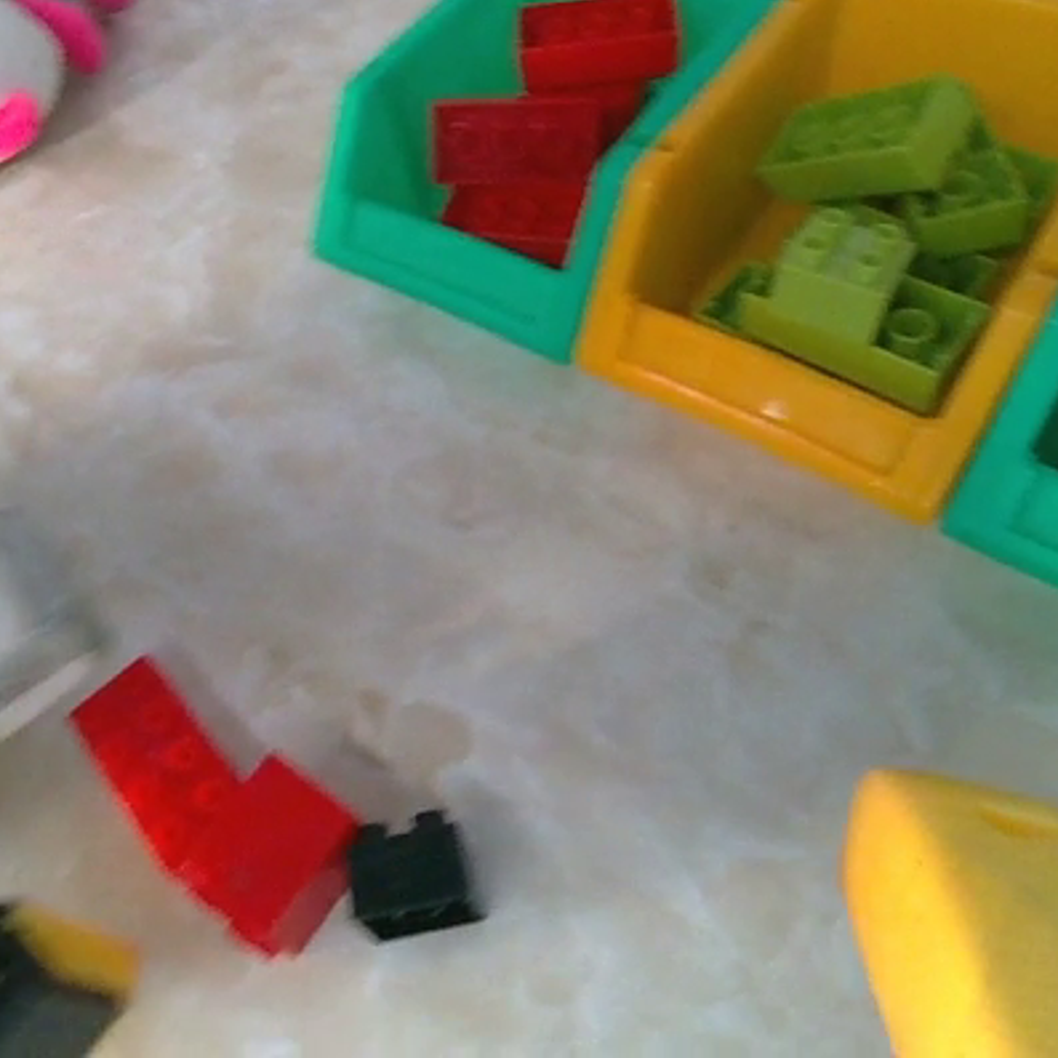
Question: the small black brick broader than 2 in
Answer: no

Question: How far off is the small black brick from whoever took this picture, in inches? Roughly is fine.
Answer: about 11 in

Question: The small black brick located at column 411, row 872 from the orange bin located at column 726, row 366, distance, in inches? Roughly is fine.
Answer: about 7 in

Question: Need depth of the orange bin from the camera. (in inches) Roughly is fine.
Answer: about 13 in

